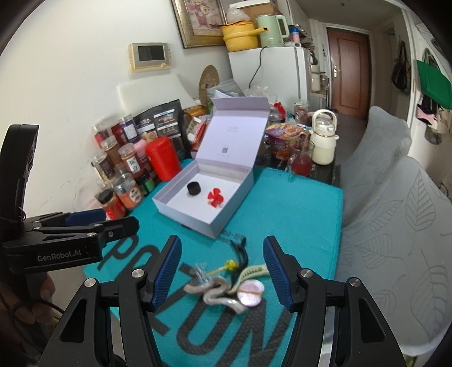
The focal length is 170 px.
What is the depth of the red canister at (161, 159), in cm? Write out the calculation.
Actual size ≈ 10.1 cm
Edges: (151, 165), (176, 152)
Size in the image = √((176 - 151)² + (165 - 152)²) = 28 px
Distance = focal length · actual size / size in the image = 170 · 10.1 / 28 = 61.3 cm
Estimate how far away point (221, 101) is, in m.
0.579
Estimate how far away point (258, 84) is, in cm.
96.3
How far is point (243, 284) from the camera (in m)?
0.306
